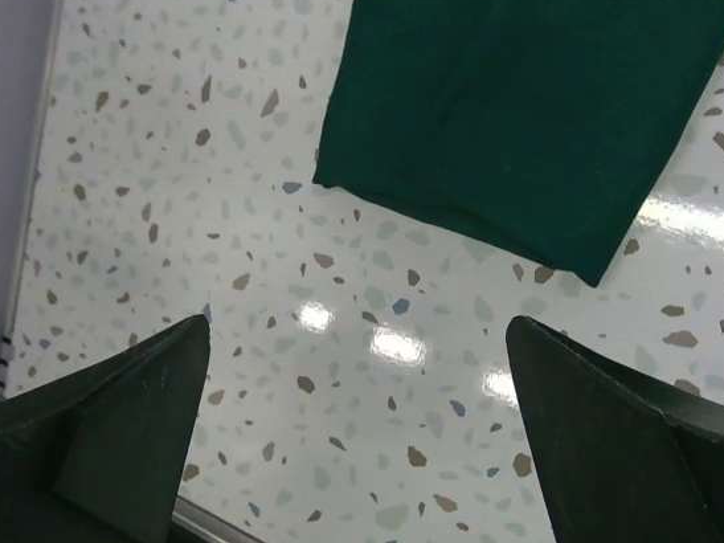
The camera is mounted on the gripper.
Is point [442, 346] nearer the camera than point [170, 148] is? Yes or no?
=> Yes
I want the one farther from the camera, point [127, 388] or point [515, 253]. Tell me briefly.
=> Point [515, 253], by depth.
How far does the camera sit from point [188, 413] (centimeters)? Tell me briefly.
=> 13.2 cm, roughly.
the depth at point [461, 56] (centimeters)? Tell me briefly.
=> Estimated at 37.5 cm.
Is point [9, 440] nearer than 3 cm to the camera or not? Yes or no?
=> No
